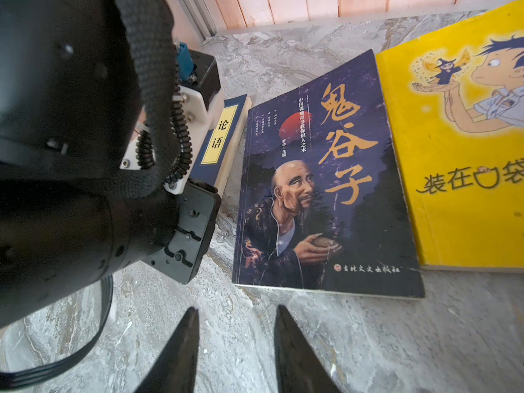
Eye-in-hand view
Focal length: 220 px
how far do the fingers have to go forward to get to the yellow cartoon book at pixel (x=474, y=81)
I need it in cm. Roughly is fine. Roughly 14 cm.
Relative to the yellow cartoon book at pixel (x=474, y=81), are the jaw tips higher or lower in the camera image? Lower.
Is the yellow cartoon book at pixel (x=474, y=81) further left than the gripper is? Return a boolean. False
